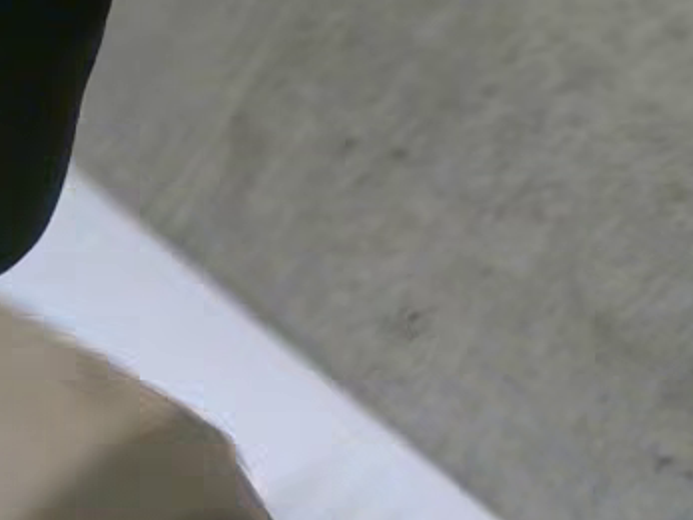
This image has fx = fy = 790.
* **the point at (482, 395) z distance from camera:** 22.2 inches
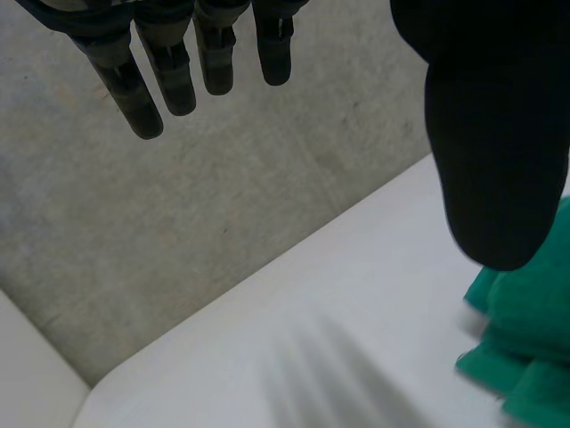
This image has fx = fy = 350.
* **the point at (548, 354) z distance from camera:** 8.1 inches
